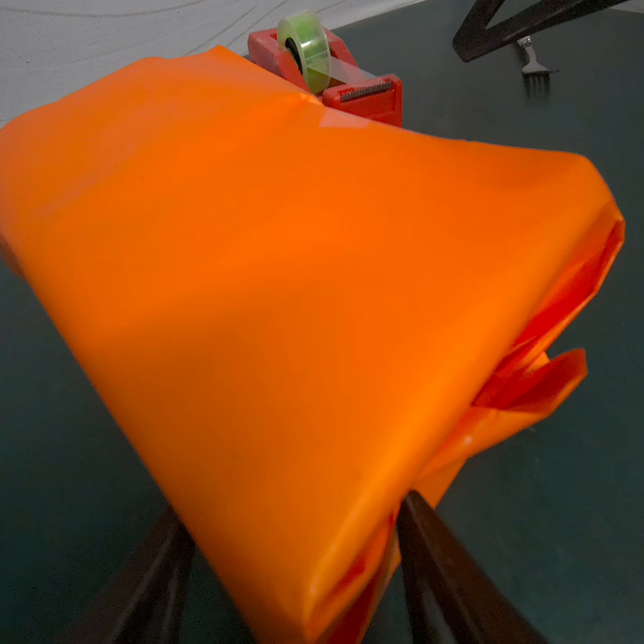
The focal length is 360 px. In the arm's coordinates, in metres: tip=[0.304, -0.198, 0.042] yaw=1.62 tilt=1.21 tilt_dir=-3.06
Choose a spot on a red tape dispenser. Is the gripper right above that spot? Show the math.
Red tape dispenser: pixel (298, 50)
Where the gripper would land: (291, 520)
Offset right in the picture ≈ 0.009 m
Offset up in the picture ≈ 0.250 m
Picture right, in the arm's axes = (cos(yaw), sin(yaw)) = (cos(1.62), sin(1.62)) = (-0.049, 0.999)
Picture up, in the arm's axes = (-sin(yaw), cos(yaw)) = (-0.999, -0.049)
Move = offset right × picture right + offset up × picture up = 0.009 × (-0.049, 0.999) + 0.250 × (-0.999, -0.049) = (-0.250, -0.003) m
Target = tip + move = (0.304, -0.198) + (-0.250, -0.003) = (0.054, -0.201) m
Length of the move = √((-0.250)² + (-0.003)²) = 0.250 m
Lined up (within 0.02 m)? 0.250 ≥ 0.02, so no
